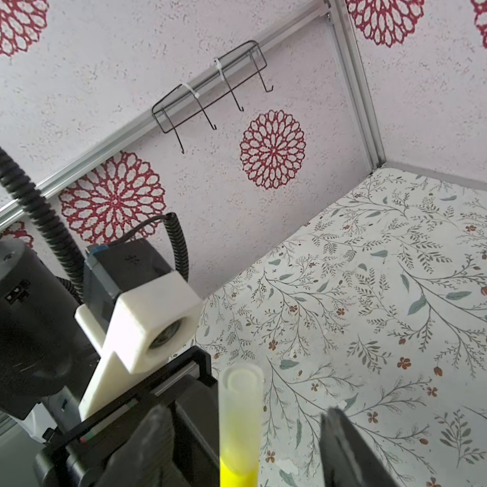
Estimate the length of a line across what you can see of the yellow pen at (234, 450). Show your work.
Real size: about 1.5 cm
Edge pixels: (219, 450), (259, 450)
Size in the image = 259 - 219 = 40 px
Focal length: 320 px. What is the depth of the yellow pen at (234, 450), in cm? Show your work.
Depth = focal length * real size / size in the image = 320 * 1.5 / 40 = 12.0 cm
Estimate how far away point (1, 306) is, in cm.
16.4
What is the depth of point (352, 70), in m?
0.73
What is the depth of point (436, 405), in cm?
36.9
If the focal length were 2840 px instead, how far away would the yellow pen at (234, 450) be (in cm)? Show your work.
Depth = focal length * real size / size in the image = 2840 * 1.5 / 40 = 106.5 cm
